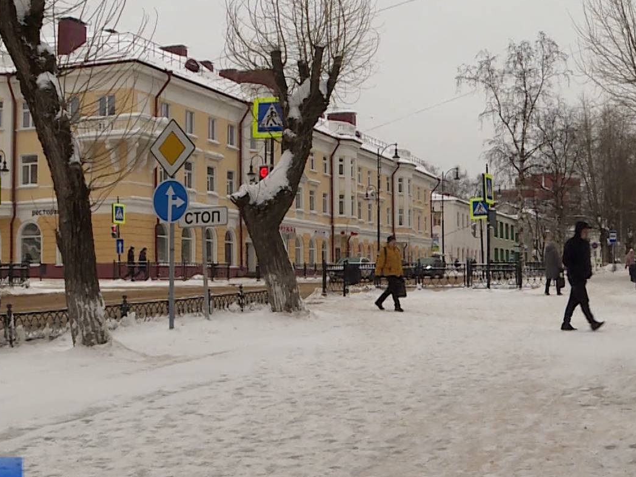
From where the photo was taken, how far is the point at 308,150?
58.0ft

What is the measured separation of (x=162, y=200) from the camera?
42.8 ft

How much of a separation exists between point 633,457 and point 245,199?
39.5 ft

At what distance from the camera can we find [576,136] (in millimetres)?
51223

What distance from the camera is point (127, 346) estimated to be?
38.8 feet

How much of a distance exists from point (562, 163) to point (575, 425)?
44.1m

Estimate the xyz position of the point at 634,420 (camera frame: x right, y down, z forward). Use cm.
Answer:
(243, 140, 663)

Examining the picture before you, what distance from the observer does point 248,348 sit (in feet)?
40.2

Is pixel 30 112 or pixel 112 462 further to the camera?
pixel 30 112

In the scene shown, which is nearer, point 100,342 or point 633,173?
point 100,342

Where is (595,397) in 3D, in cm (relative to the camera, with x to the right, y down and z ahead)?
(246, 141, 769)

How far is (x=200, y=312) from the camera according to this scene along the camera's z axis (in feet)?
49.7

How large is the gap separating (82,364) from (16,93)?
1575 inches

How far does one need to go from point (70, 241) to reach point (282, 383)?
402 centimetres

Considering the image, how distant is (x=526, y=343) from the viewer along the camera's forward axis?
12.3 meters

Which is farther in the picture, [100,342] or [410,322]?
[410,322]

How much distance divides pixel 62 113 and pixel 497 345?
6.65m

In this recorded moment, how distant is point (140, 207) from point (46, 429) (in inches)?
1516

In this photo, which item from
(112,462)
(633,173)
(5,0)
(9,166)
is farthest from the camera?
(633,173)

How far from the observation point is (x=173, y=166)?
12.9m

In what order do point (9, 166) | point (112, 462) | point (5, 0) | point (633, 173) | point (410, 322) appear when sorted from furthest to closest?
1. point (633, 173)
2. point (9, 166)
3. point (410, 322)
4. point (5, 0)
5. point (112, 462)

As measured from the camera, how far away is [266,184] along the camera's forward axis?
16.9 meters

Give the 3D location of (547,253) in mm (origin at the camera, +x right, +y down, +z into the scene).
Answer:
(7083, 469, 26803)
